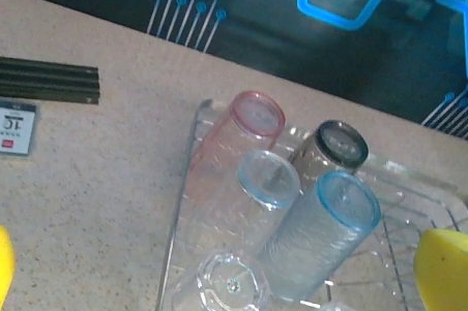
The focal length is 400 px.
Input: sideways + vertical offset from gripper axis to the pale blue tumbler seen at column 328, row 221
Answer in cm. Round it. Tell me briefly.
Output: Go 11 cm right and 19 cm down.
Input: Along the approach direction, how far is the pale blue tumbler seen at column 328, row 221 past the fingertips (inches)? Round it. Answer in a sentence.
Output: Ignoring sideways offset, the pale blue tumbler seen at column 328, row 221 is ahead of the fingertips along the gripper's pointing direction by 8 in.
